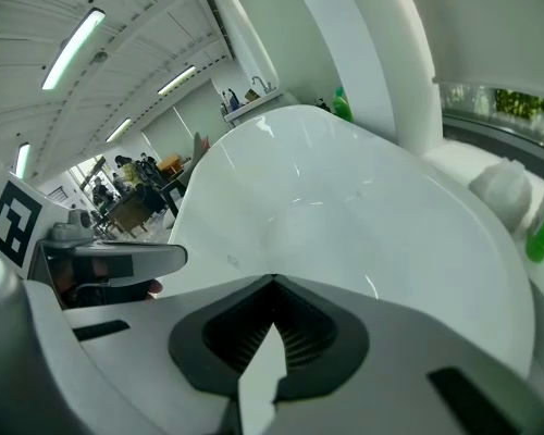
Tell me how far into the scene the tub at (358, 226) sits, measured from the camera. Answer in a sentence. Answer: From the viewpoint of this photo, the tub at (358, 226) is 58.5 centimetres away.
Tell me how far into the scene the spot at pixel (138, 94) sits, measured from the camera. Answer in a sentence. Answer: From the viewpoint of this photo, the spot at pixel (138, 94) is 249.8 centimetres away.
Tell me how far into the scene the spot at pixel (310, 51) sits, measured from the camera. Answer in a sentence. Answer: From the viewpoint of this photo, the spot at pixel (310, 51) is 62.7 centimetres away.
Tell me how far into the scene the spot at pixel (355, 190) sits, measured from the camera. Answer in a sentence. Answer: From the viewpoint of this photo, the spot at pixel (355, 190) is 51.6 centimetres away.
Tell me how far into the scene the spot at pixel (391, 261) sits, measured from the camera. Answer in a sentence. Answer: From the viewpoint of this photo, the spot at pixel (391, 261) is 41.8 centimetres away.
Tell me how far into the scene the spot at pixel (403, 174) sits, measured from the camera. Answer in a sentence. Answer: From the viewpoint of this photo, the spot at pixel (403, 174) is 25.6 centimetres away.
